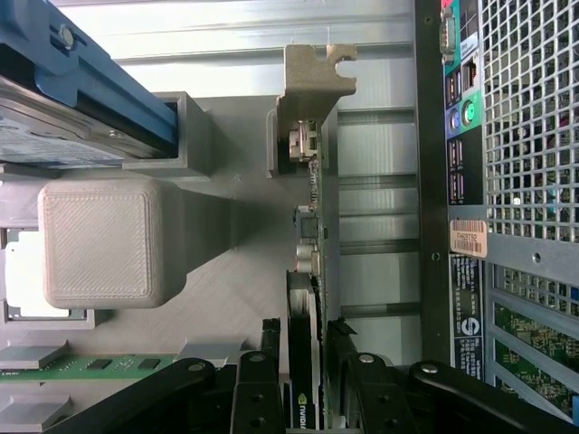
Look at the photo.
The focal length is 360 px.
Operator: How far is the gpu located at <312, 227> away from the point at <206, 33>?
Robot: ~0.15 m
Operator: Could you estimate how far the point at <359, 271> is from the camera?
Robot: ~0.22 m
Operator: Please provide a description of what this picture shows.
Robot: The picture shows a black gripper holding a computer card upright, seen edge-on, with a computer case with a metal grille on the right and a pale rounded block, a blue-topped component and a green circuit board on the left.
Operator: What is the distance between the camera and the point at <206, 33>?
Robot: ~0.22 m
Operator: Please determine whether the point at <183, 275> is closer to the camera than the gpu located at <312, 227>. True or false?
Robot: True
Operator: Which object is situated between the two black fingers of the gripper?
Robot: An upright computer card with a metal bracket is between the gripper's fingers.
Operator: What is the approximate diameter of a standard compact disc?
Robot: Approximately 12 centimetres.
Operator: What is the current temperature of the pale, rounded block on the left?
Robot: The temperature of the block cannot be determined from a photograph.
